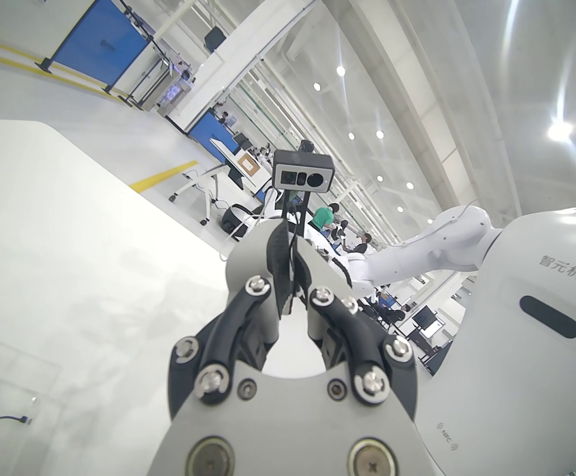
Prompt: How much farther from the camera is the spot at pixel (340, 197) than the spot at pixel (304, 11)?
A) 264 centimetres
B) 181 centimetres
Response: A)

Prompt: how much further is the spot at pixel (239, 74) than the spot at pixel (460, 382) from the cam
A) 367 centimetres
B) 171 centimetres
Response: A)

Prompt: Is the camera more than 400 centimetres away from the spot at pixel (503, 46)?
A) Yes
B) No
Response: B)

